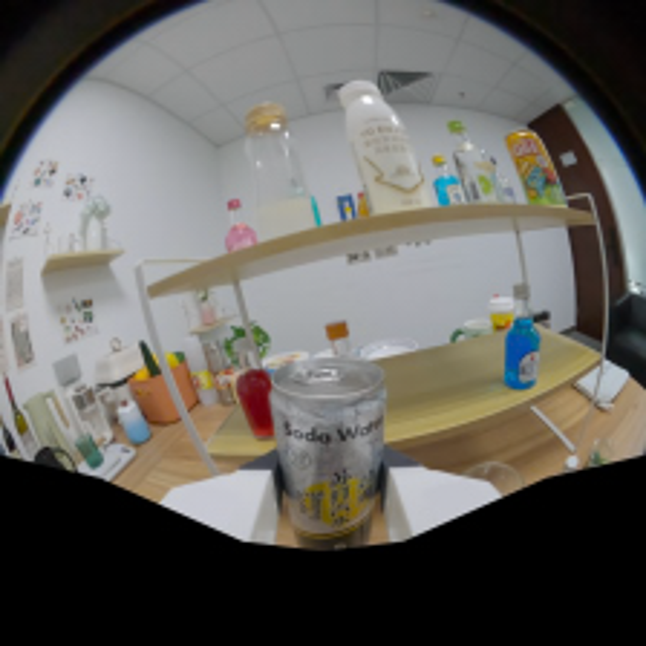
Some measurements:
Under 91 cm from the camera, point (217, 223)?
no
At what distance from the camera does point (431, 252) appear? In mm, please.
It's about 1839 mm away.
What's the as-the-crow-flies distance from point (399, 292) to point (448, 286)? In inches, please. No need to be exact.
17 in
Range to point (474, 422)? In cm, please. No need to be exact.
Point (474, 422) sits about 17 cm away.
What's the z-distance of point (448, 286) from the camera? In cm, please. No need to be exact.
188 cm or so.
